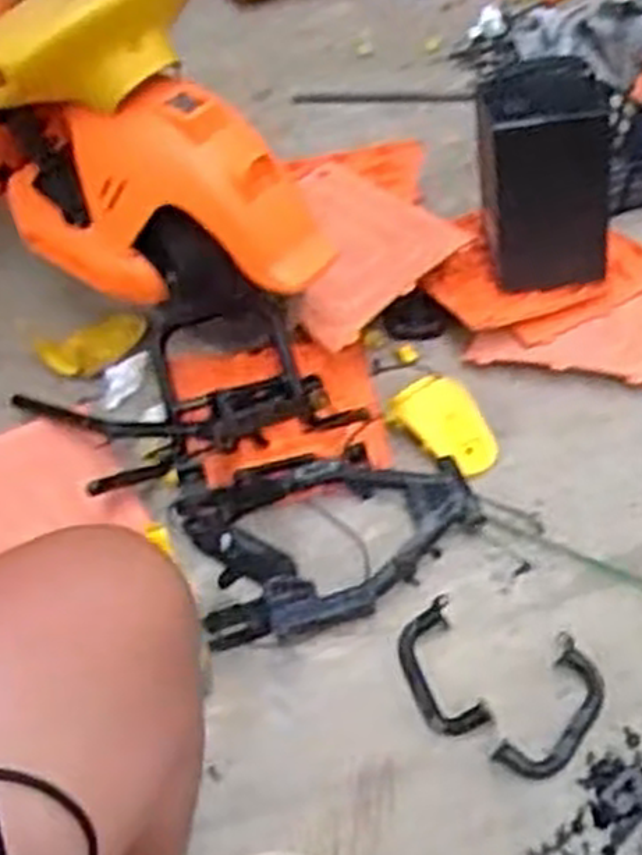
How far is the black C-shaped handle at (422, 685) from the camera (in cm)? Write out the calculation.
Opposite edges: (417, 614), (463, 735)
True size ≈ 13.3 cm
Size in the image = √((463 − 417)² + (735 − 614)²) = 129 px
Focal length ≈ 1050 px
Depth = focal length × true size ÷ size in the image = 1050 × 13.3 ÷ 129 = 108.3 cm
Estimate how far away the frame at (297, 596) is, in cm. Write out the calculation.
Opposite edges: (204, 556), (471, 487)
True size ≈ 31.9 cm
Size in the image = √((471 − 204)² + (556 − 487)²) = 276 px
Depth = focal length × true size ÷ size in the image = 1050 × 31.9 ÷ 276 = 121.4 cm
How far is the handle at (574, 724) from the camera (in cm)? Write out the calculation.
Opposite edges: (590, 658), (519, 776)
True size ≈ 13.6 cm
Size in the image = √((590 − 519)² + (776 − 658)²) = 138 px
Depth = focal length × true size ÷ size in the image = 1050 × 13.6 ÷ 138 = 103.5 cm
